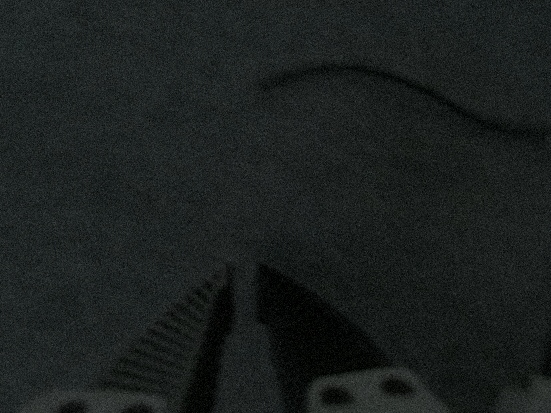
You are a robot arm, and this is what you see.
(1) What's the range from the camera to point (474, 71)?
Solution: Looks like 0.178 meters.
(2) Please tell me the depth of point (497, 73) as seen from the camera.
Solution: It's about 0.178 meters away.
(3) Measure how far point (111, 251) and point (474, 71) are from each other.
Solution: About 0.178 meters.
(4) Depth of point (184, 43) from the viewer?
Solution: 0.173 meters.
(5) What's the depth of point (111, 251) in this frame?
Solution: Point (111, 251) sits about 0.160 meters away.
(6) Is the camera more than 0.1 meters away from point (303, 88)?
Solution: Yep.
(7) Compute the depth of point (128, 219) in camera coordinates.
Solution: It's 0.162 meters away.
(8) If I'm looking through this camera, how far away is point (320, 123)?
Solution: Its depth is about 0.170 meters.
